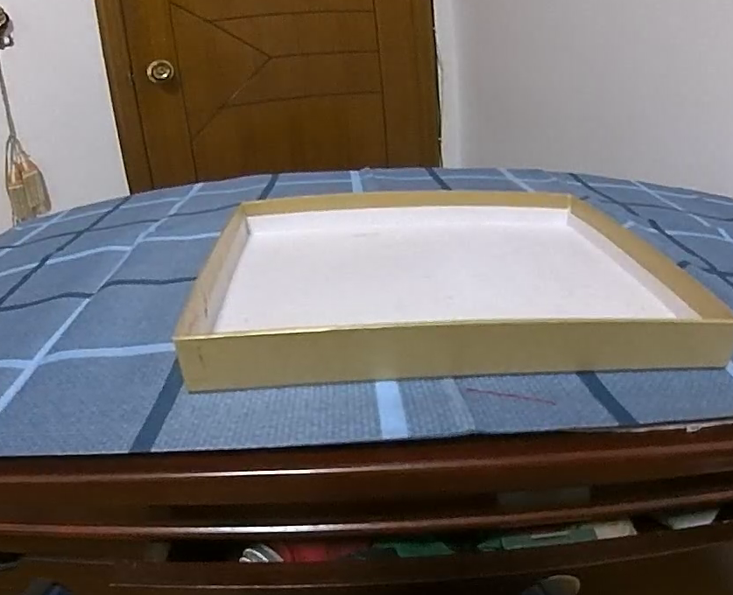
(1) Based on this photo, what's the distance between the spot at (x=278, y=95) and the spot at (x=1, y=215) (metres)? Tell me briefly.
Solution: My estimate is 0.817 m.
(2) Depth to the spot at (x=23, y=244), please. In metres, please. Tell me briefly.
Solution: Close to 0.550 m.
(3) Which one is farther, camera-wise: the spot at (x=632, y=207) or the spot at (x=1, y=215)? Tell me briefly.
Solution: The spot at (x=1, y=215), I'd say.
(4) For this image, determine the depth of the spot at (x=254, y=171). In metres, please. Tell me briefly.
Solution: Roughly 1.475 m.
(5) is the spot at (x=49, y=227) more distant from the lens than the spot at (x=278, y=95)
True or false?
Solution: false
(6) What depth would a depth sensor at the camera report for the spot at (x=732, y=535) (metres)? Tell me briefly.
Solution: It's roughly 0.236 m from the lens.
(7) In the actual world, the spot at (x=23, y=244) is how far from the spot at (x=49, y=227) (metres)? Tell me briefly.
Solution: I'd say 0.063 m.
